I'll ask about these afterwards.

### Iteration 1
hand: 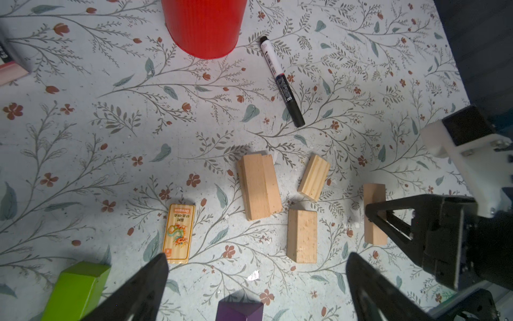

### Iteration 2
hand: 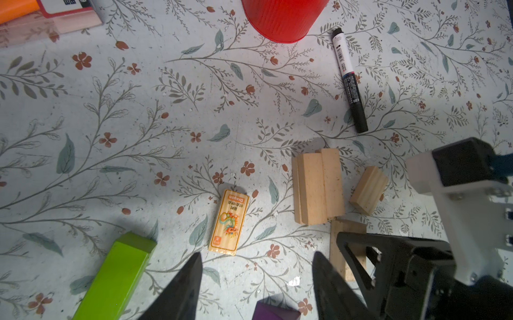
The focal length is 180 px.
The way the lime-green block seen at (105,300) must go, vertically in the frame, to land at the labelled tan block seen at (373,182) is up.
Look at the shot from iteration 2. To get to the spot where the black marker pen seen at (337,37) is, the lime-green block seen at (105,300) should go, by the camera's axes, 9 inches to the right, 11 inches up and 5 inches forward.
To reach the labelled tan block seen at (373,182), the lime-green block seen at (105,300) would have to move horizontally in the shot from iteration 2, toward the right.
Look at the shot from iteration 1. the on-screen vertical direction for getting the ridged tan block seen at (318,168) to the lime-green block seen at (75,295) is down
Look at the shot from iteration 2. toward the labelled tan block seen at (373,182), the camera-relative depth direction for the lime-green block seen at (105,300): farther
